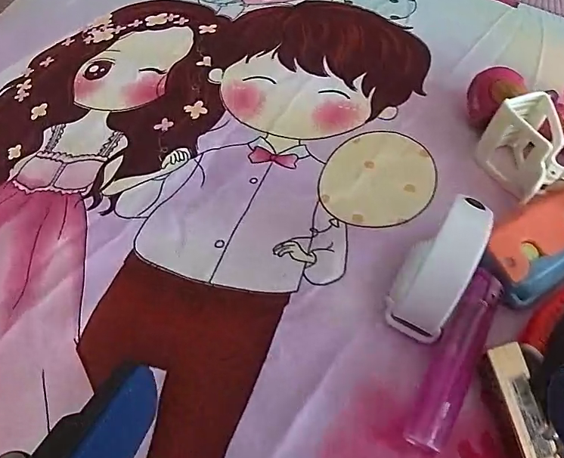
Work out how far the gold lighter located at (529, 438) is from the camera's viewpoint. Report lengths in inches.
5.7 inches

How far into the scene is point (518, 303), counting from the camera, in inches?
7.3 inches

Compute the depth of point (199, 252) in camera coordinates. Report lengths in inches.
8.4 inches

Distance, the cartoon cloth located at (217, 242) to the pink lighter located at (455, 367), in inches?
4.7 inches

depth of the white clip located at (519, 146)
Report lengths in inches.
8.5 inches

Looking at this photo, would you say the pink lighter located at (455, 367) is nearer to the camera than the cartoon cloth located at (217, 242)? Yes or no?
yes

